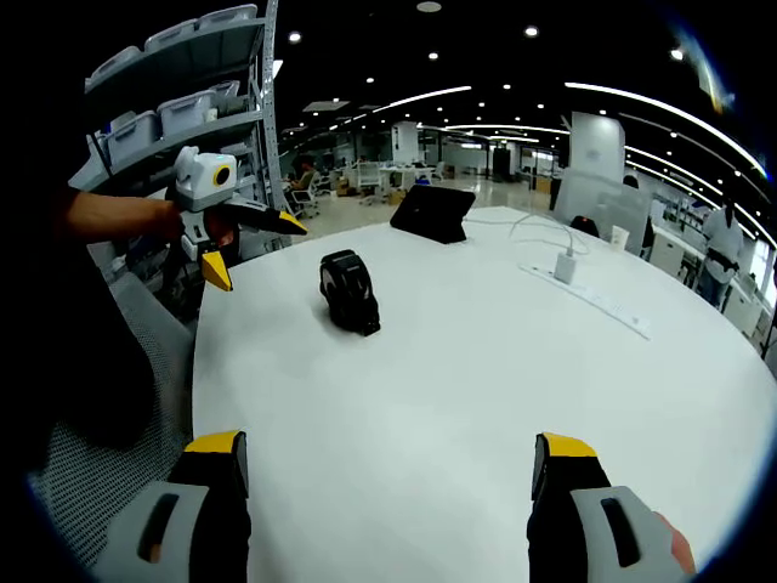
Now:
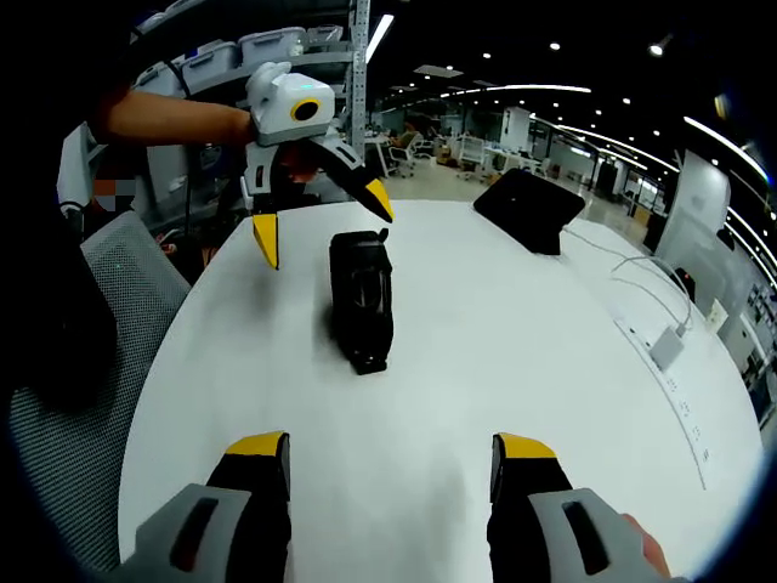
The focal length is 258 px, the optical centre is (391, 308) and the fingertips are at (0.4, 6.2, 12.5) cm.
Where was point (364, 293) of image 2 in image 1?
[356, 283]
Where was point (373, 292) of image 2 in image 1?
[363, 282]
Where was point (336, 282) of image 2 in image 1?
[333, 286]
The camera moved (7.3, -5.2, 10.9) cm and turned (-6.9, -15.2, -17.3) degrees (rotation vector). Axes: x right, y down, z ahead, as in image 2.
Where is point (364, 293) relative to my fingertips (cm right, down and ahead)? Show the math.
Match in image 1: (356, 283)
Lens distortion: small
Without the rotation = (356, 283) rotated by (6.9, 15.2, 17.3) degrees = (438, 252)
Shift in x = 438 - 364 = 74 px
Pixels from centre = 438 - 391 = 47 px
Depth = (focal length × move right - pixels from centre × move ahead) / shift = (258 × 7.3 - 47 × 10.9) / 74 = (1883.4 - 512.3) / 74 = 1371.1 / 74 = 18.5 cm
Right of the camera = (x - centre x) × depth / focal length = (364 - 391) × 18.5 / 258 = -1.9 cm
Down from the camera = (y - centre y) × depth / focal length = (293 - 308) × 18.5 / 258 = -1.1 cm
Offset = (right, down, depth) - fingertips = (-1.9, -1.1, 18.5) - (0.4, 6.2, 12.5) = (-2.3, -7.3, 6.0) cm
Between the fingers? no
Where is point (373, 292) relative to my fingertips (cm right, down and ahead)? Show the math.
Match in image 1: (363, 282)
Lens distortion: small
Without the rotation = (363, 282) rotated by (6.9, 15.2, 17.3) degrees = (445, 253)
Shift in x = 445 - 373 = 72 px
Pixels from centre = 445 - 391 = 54 px
Depth = (focal length × move right - pixels from centre × move ahead) / shift = (258 × 7.3 - 54 × 10.9) / 72 = (1883.4 - 588.6) / 72 = 1294.8 / 72 = 18.0 cm
Right of the camera = (x - centre x) × depth / focal length = (373 - 391) × 18.0 / 258 = -1.3 cm
Down from the camera = (y - centre y) × depth / focal length = (292 - 308) × 18.0 / 258 = -1.1 cm
Offset = (right, down, depth) - fingertips = (-1.3, -1.1, 18.0) - (0.4, 6.2, 12.5) = (-1.7, -7.3, 5.5) cm
Between the fingers? no
